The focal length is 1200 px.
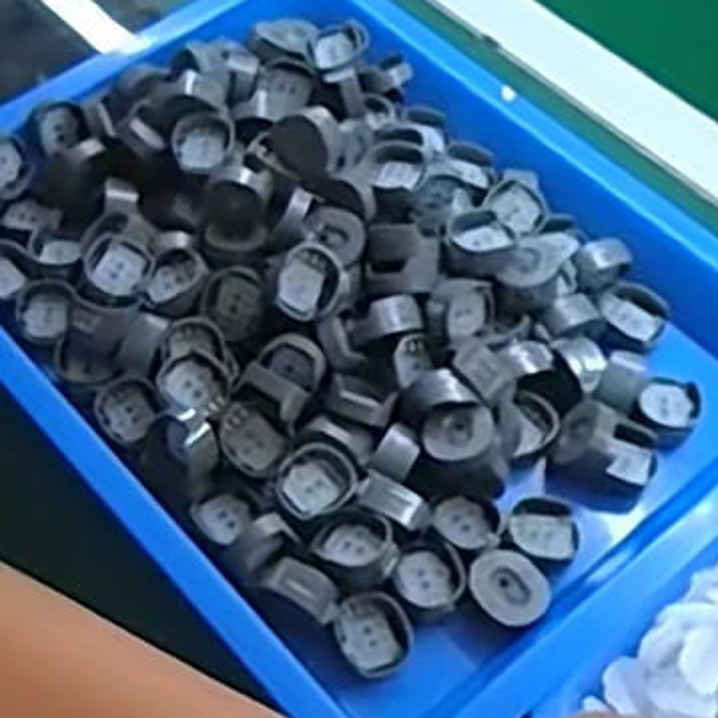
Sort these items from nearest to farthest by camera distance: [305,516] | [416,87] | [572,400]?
[305,516] → [572,400] → [416,87]

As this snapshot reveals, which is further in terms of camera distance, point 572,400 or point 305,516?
point 572,400

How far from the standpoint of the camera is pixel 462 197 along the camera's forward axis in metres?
0.493

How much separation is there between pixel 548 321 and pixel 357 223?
0.084 m

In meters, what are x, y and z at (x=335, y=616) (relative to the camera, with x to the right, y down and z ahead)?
(-0.009, 0.089, 0.419)

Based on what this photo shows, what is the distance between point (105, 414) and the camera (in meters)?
0.456

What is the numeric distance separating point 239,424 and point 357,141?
0.445 ft

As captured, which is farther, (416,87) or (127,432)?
(416,87)

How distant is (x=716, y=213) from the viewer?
561 millimetres

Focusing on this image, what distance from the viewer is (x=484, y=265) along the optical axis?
1.584 ft

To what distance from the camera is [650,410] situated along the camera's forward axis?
0.489 meters

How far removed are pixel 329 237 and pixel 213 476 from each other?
0.106m

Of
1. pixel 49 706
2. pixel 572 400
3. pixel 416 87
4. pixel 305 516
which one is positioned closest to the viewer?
pixel 49 706

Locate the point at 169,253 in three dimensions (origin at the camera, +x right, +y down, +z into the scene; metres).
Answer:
(-0.077, -0.043, 0.486)

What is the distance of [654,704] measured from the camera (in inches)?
16.32

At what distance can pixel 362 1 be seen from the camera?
1.924 ft

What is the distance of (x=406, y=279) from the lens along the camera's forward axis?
1.549 feet

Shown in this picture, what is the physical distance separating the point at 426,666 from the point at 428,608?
0.020 meters

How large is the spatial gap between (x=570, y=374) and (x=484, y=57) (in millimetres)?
212

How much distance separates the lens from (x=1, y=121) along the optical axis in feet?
1.647

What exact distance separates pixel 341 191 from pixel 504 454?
123 mm

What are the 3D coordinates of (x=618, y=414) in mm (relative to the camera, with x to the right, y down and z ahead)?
(94, 21, 465)
